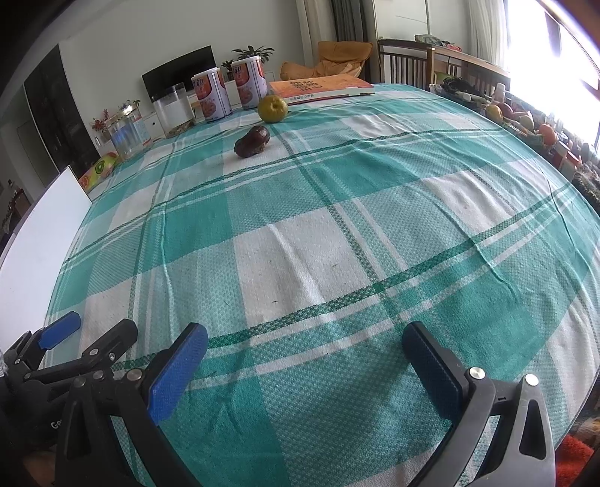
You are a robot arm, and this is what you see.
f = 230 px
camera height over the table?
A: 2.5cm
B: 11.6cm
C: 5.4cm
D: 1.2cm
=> B
